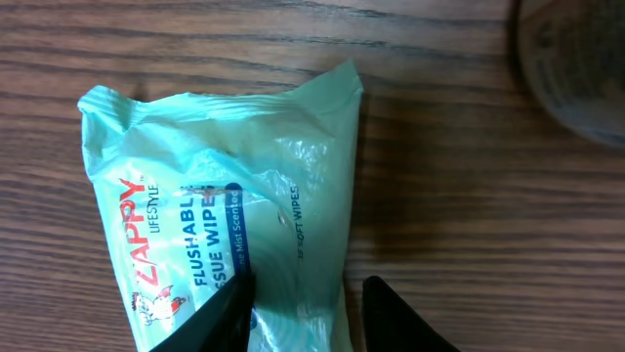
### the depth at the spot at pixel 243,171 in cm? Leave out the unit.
8.3

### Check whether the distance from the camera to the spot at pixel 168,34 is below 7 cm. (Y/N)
N

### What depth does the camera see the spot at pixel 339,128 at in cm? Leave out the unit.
8.6

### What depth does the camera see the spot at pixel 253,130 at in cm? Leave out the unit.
8.4

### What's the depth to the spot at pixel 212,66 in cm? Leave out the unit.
9.8

